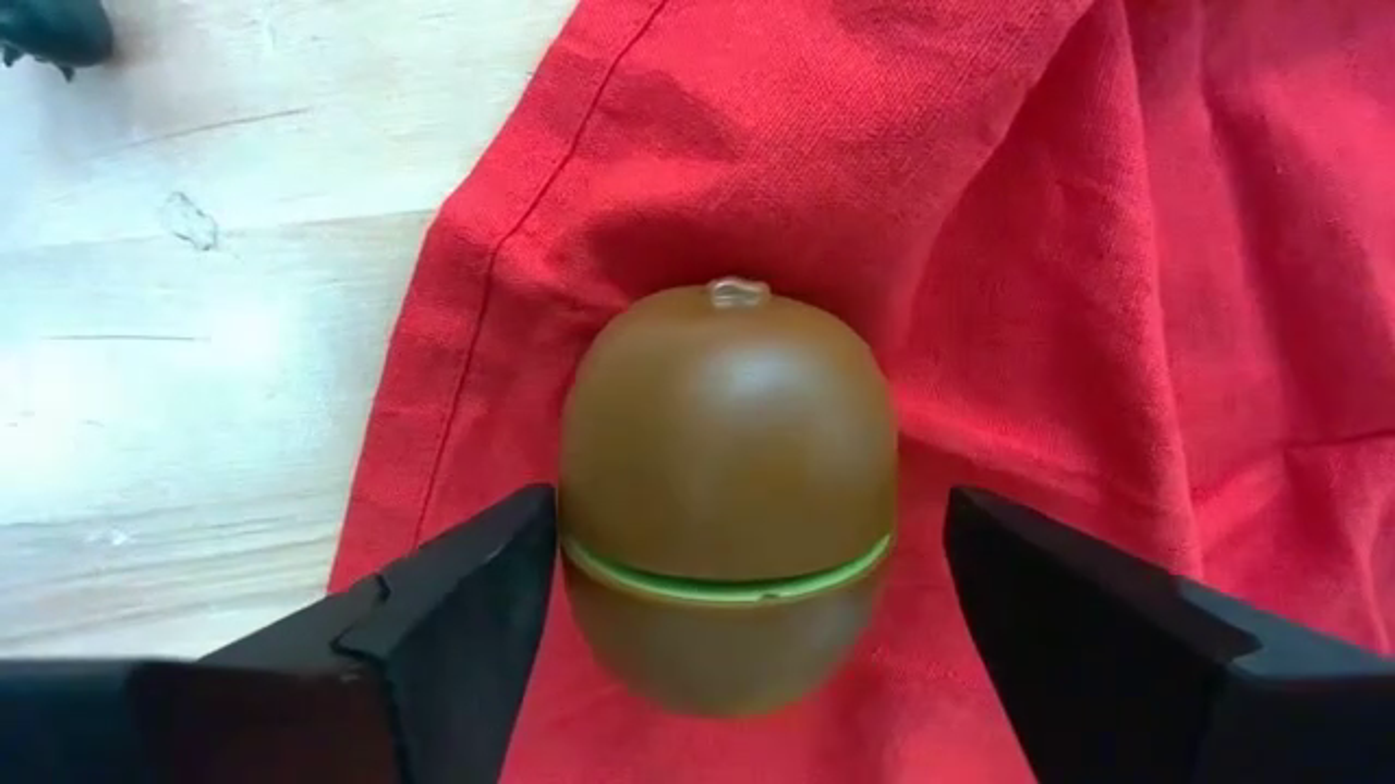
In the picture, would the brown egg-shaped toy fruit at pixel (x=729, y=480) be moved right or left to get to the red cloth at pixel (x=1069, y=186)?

right

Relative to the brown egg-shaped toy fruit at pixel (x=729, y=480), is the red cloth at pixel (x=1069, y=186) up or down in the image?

up

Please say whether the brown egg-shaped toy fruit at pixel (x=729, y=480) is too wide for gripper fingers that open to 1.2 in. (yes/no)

yes

